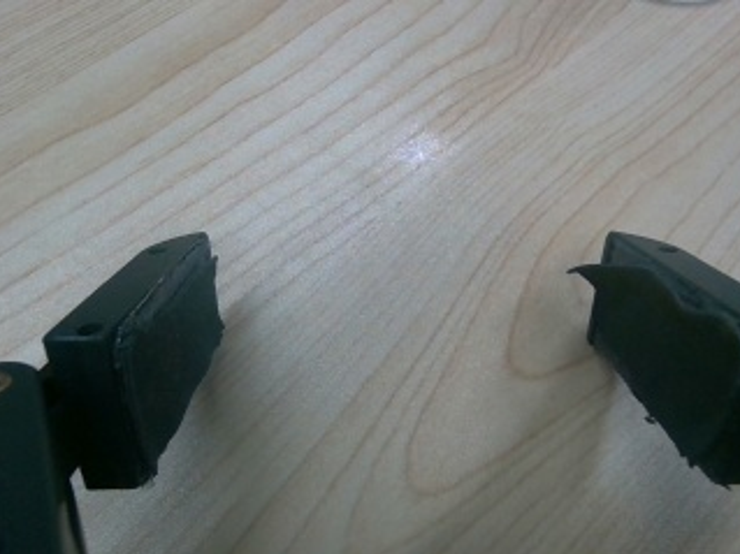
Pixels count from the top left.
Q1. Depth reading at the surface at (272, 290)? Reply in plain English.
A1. It's roughly 0.106 m from the lens.

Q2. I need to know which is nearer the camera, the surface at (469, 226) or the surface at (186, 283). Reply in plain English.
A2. The closer one is the surface at (186, 283).

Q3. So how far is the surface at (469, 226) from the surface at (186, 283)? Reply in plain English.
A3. Looks like 0.063 m.

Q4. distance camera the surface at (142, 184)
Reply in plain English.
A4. I'd say 0.117 m.

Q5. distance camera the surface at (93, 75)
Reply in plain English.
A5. 0.130 m, roughly.

